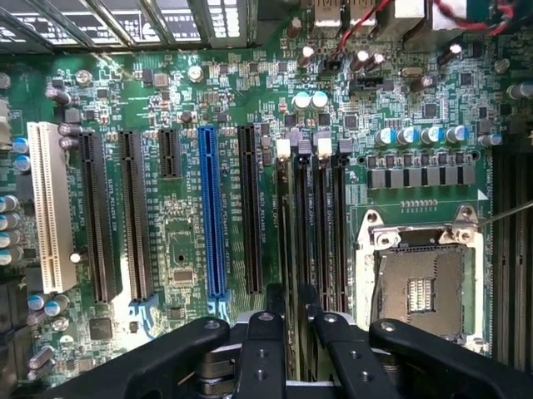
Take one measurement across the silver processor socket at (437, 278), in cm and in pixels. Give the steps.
Actual size ≈ 7.7 cm
Edge pixels: (355, 280), (483, 277)
Size in pixels = sqrt((483 - 355)^2 + (280 - 277)^2) = 128 px
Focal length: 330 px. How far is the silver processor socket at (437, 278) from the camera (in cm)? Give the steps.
Depth = focal length * actual size / size in pixels = 330 * 7.7 / 128 = 19.9 cm
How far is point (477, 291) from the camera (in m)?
0.192
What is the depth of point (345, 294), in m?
0.185
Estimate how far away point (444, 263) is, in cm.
18.9
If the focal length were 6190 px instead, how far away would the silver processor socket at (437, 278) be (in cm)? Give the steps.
Depth = focal length * actual size / size in pixels = 6190 * 7.7 / 128 = 372.4 cm
